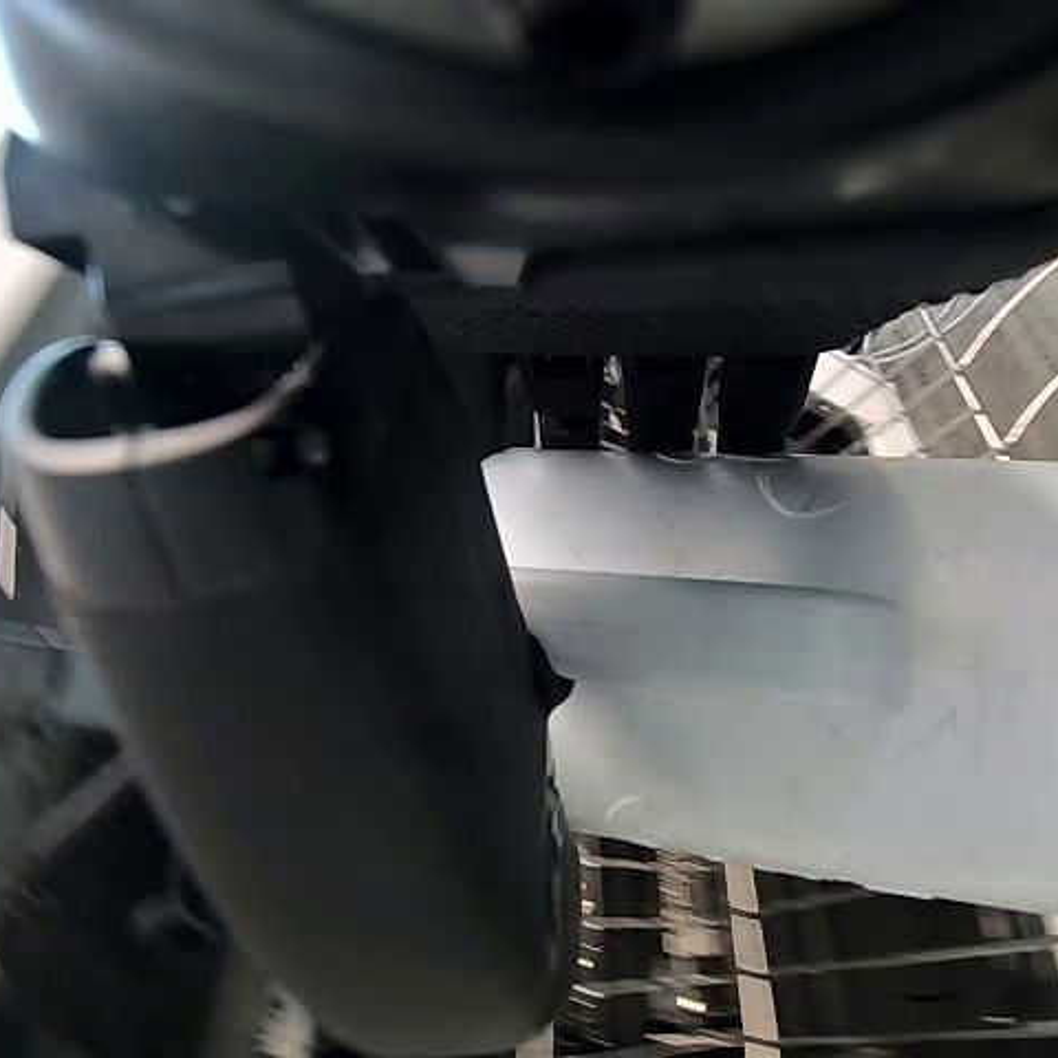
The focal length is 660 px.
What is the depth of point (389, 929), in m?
0.066
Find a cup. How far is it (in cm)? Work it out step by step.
Position in the image: (847, 673)
Edge pixels: (831, 877), (840, 458)
Apparent span = √((840 − 831)² + (877 − 458)²) = 419 px
Physical span ≈ 6.5 cm
Distance = focal length × physical span ÷ apparent span = 660 × 6.5 ÷ 419 = 10.2 cm
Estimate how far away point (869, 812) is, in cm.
9.7
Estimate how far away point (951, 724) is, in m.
0.090
